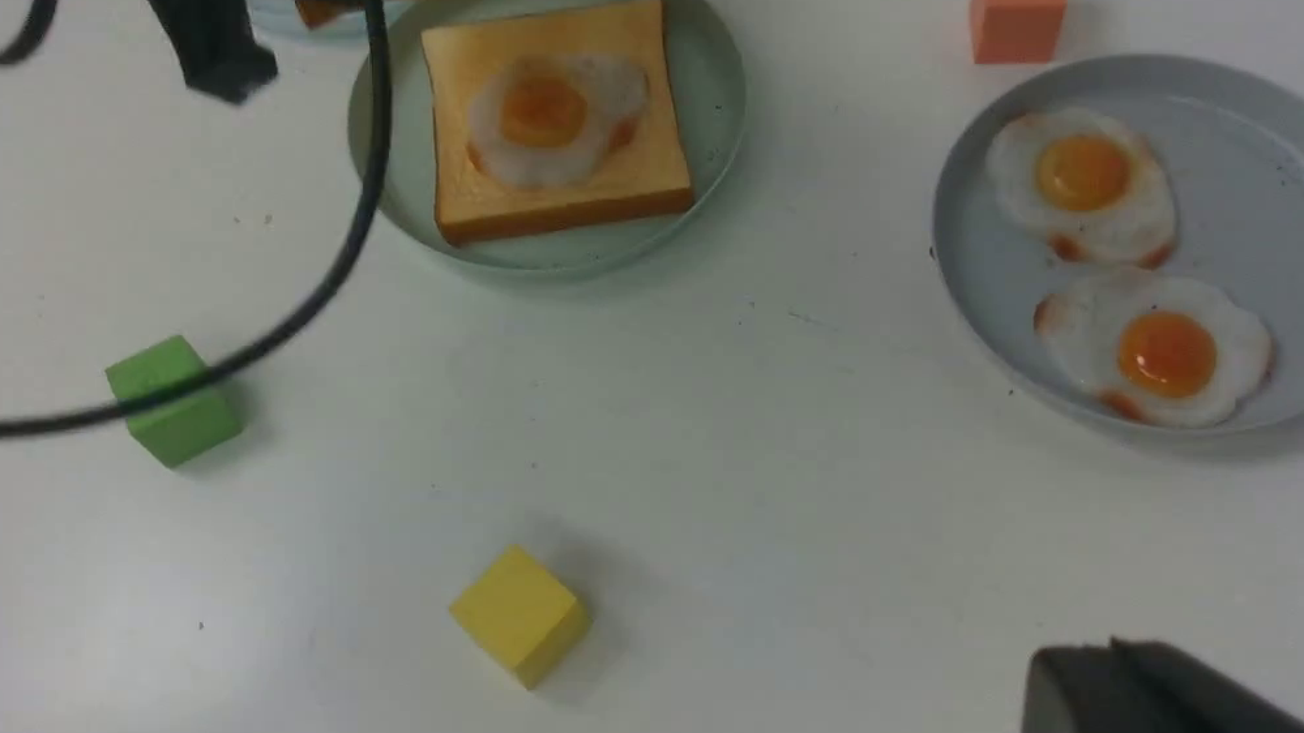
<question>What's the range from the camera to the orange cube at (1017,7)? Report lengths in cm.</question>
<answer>52.6 centimeters</answer>
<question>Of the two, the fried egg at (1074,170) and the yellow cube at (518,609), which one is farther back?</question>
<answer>the fried egg</answer>
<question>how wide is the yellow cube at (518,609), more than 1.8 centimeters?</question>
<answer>yes</answer>
